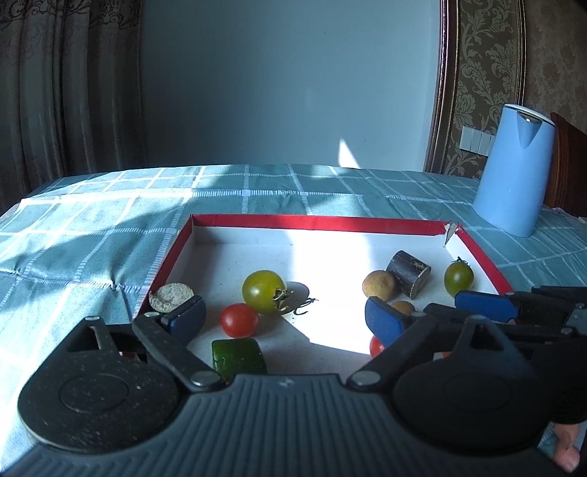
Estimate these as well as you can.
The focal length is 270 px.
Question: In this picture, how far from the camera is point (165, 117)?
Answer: Point (165, 117) sits about 101.5 centimetres away.

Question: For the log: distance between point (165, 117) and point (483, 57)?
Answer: Straight line: 130.8 centimetres.

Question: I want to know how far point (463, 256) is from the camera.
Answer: Somewhere near 28.2 centimetres.

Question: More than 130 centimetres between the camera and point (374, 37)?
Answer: no

